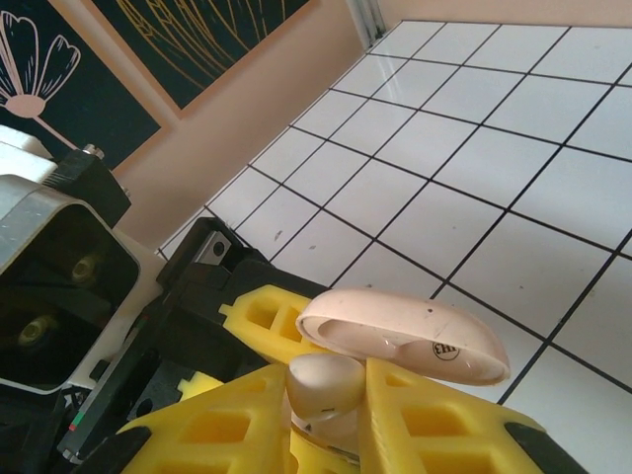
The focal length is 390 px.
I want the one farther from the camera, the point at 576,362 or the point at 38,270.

The point at 576,362.

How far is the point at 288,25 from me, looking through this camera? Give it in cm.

68.2 cm.

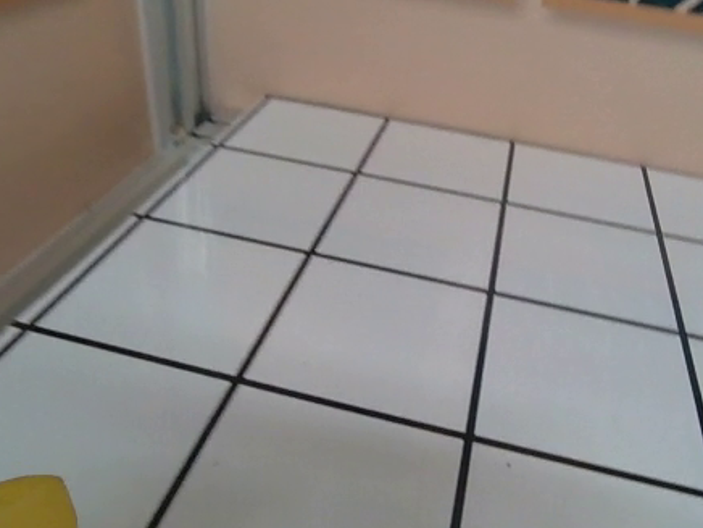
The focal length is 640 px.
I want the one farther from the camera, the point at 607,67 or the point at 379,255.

The point at 607,67.

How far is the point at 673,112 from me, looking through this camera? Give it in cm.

44.9 cm.

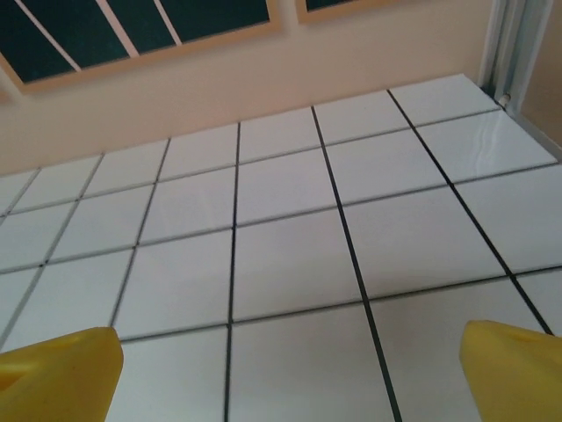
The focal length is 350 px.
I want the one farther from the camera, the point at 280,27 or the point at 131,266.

The point at 280,27.

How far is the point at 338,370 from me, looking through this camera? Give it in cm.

21.7 cm.

